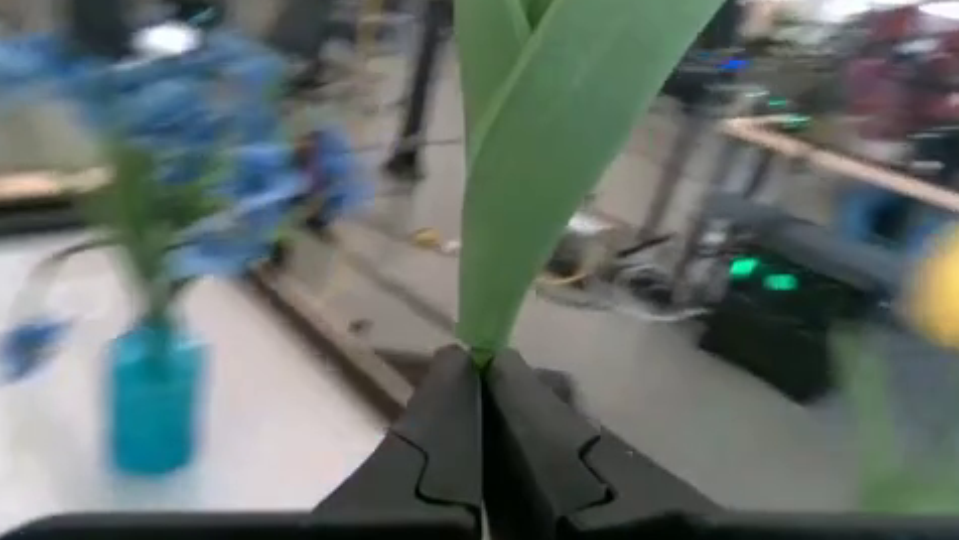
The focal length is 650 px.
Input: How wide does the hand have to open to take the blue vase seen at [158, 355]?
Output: 0.056 metres
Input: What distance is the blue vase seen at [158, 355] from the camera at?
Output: 0.419 metres
